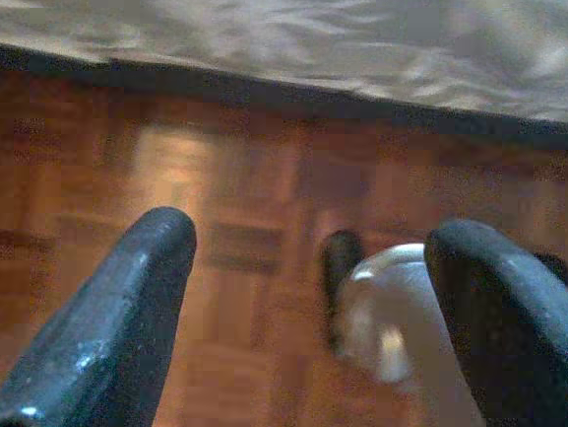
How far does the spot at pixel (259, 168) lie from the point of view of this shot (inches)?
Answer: 25.6
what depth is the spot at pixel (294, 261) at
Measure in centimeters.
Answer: 65.8
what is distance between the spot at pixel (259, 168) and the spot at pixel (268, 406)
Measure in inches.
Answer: 15.9
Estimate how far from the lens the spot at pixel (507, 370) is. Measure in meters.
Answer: 0.068
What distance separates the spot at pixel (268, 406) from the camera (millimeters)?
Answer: 675
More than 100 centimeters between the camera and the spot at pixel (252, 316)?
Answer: no
